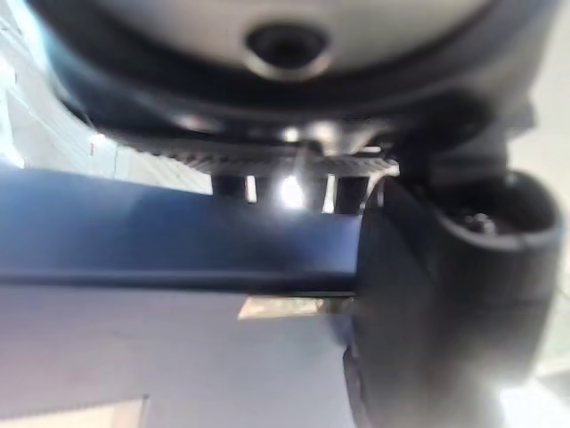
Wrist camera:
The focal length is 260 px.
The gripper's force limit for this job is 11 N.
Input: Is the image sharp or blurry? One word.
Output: Blurry
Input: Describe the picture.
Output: A blurry close-up shows dark gripper-like hardware at the top and right, with a dark blue band and a greyish surface at the left and a bright, pale background.
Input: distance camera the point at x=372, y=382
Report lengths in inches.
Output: about 2.7 in
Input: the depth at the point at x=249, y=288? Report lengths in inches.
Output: about 2.6 in
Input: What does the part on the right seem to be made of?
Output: Black plastic
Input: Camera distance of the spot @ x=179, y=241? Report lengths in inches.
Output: about 2.7 in
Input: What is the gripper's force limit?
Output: The gripper's force limit is 11 N.
